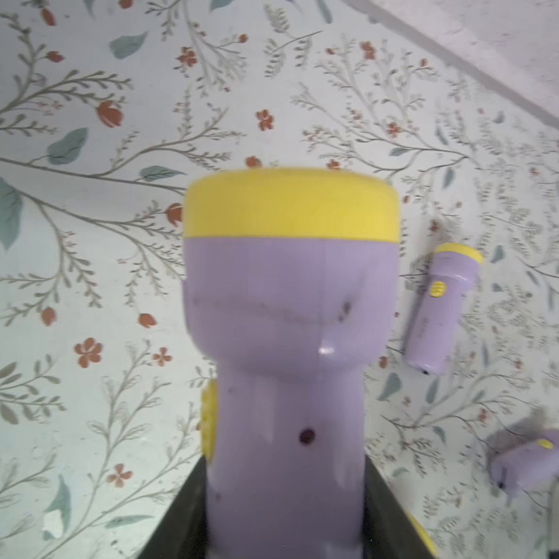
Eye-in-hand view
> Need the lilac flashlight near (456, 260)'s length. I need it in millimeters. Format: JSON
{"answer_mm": 122}
